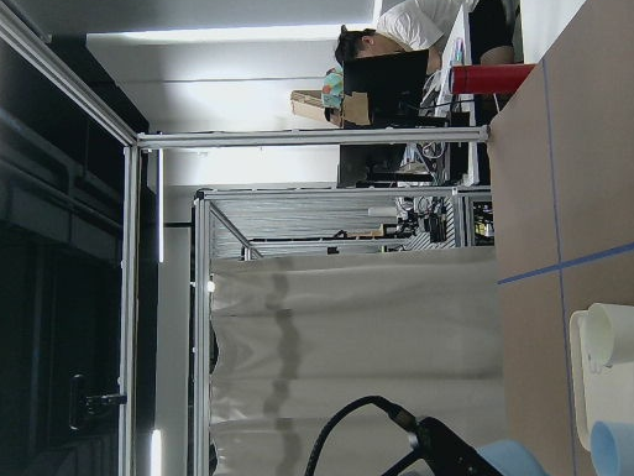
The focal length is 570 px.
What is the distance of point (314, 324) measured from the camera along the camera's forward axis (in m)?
2.00

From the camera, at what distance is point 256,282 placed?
79.65 inches

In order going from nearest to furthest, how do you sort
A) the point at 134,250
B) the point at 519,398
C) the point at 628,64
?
the point at 628,64, the point at 519,398, the point at 134,250

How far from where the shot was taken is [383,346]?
197.6 centimetres

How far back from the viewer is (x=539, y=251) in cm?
112.0

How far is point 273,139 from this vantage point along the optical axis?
1.48m

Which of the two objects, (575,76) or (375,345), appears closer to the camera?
(575,76)

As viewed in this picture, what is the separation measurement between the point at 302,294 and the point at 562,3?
1196mm

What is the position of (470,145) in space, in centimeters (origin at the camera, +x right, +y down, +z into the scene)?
(56.8, -34.3, 212.1)

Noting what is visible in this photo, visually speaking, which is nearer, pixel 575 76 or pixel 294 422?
pixel 575 76

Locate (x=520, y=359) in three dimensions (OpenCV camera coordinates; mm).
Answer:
(451, 268, 1249)

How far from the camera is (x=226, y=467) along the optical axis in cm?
195.9

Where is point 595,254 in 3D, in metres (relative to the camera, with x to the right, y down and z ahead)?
(0.433, 0.025, 0.882)

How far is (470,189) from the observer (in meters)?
2.06

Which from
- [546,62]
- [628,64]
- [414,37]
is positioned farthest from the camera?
[414,37]

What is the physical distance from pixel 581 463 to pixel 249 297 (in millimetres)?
1288

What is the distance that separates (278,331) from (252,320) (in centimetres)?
10.0

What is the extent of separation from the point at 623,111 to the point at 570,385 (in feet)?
1.55

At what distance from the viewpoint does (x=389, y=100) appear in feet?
7.63

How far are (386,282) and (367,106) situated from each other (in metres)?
0.74

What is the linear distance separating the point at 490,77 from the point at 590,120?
0.45 meters

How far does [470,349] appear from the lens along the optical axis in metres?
1.95

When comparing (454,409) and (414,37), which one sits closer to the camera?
(454,409)
